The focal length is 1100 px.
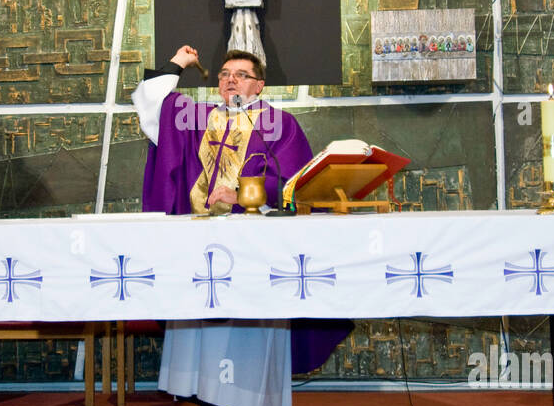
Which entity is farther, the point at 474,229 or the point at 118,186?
the point at 118,186

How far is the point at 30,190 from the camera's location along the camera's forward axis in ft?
23.6

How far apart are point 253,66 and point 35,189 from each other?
2.04 m

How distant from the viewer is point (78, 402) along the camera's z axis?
266 inches

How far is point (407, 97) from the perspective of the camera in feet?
23.5

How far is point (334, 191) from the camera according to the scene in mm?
4779

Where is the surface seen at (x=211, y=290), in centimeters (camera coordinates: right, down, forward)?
(-24, 32, 409)

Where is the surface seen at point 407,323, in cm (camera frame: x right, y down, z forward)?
(84, 77, 713)

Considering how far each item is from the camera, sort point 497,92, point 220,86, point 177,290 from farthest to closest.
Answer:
1. point 497,92
2. point 220,86
3. point 177,290

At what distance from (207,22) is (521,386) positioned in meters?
3.04

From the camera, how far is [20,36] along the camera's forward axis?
720 centimetres

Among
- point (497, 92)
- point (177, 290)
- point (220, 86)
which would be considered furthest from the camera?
point (497, 92)

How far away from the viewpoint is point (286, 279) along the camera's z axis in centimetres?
411

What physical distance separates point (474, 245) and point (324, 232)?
21.9 inches

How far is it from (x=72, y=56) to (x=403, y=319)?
9.10 feet

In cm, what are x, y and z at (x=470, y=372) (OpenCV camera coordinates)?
(123, 109, 714)

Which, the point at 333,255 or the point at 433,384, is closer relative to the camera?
the point at 333,255

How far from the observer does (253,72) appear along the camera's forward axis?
5939 millimetres

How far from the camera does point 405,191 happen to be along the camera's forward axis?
7.10 m

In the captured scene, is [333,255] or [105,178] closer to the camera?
[333,255]

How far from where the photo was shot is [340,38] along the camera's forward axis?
662 centimetres

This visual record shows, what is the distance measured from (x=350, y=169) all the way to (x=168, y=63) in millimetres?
2239

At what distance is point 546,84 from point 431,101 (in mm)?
766
